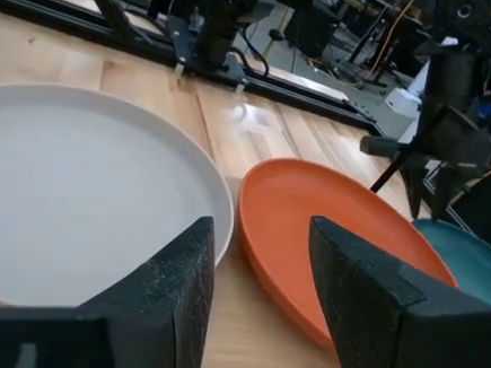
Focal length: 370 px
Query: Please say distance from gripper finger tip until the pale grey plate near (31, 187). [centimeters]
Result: 18.2
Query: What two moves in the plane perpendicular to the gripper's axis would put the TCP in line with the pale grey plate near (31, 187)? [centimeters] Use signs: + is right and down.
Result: (-13.7, 3.7)
